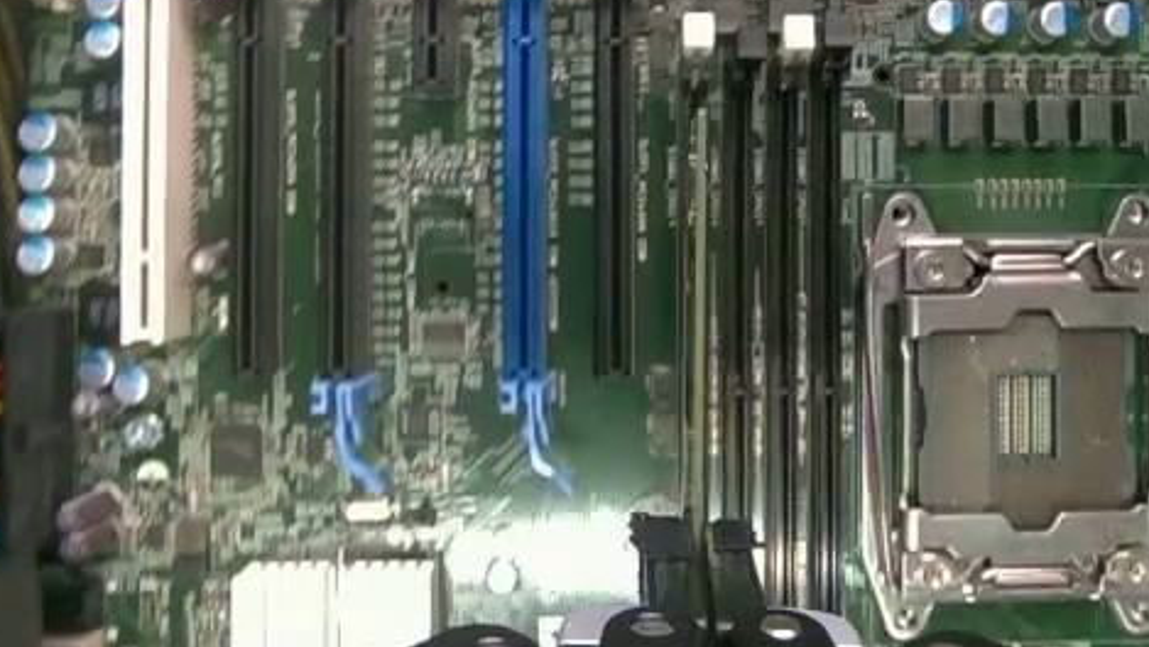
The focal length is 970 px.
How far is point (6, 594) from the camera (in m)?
0.186
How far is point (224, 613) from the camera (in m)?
0.220
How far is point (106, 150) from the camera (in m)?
0.220
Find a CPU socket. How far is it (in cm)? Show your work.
Pixel: (1027, 447)
Edges: (1030, 236), (1037, 598)
Apparent span = √((1037 − 1030)² + (598 − 236)²) = 362 px
Physical span ≈ 8.3 cm
Distance = focal length × physical span / apparent span = 970 × 8.3 / 362 = 22.2 cm
